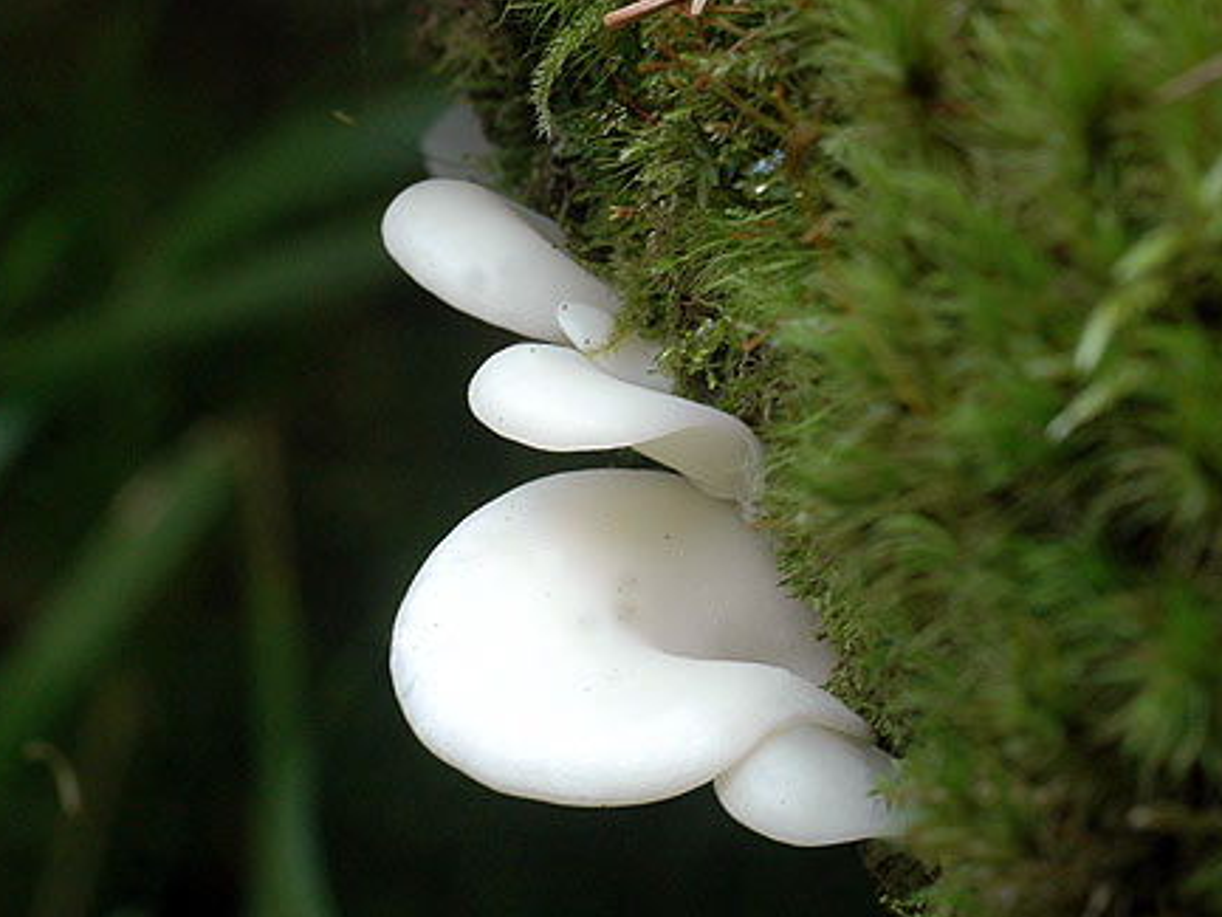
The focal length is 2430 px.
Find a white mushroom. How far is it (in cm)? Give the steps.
Location: (608, 641)
Opposite edges: (393, 636), (828, 653)
Apparent size = √((828 − 393)² + (653 − 636)²) = 435 px
True size ≈ 4.5 cm
Depth = focal length × true size ÷ apparent size = 2430 × 4.5 ÷ 435 = 25.1 cm
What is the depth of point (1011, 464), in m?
0.20
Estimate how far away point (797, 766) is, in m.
0.24
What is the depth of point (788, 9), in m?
0.23
